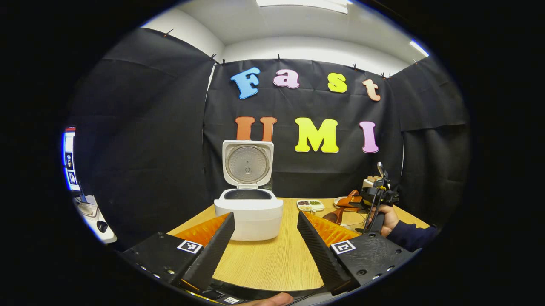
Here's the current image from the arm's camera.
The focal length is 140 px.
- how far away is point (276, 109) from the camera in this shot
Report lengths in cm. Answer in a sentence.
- The depth of point (276, 109) is 96.3 centimetres.
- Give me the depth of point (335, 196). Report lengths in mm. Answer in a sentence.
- The depth of point (335, 196) is 910 millimetres.
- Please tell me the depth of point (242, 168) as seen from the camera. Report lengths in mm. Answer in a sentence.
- Seen from the camera, point (242, 168) lies at a depth of 601 millimetres.
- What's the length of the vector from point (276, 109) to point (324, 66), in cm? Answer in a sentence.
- In the real scene, point (276, 109) and point (324, 66) are separated by 69.1 centimetres, point to point.
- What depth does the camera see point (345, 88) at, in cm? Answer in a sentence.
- Seen from the camera, point (345, 88) lies at a depth of 89.5 centimetres.
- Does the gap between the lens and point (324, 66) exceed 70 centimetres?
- yes
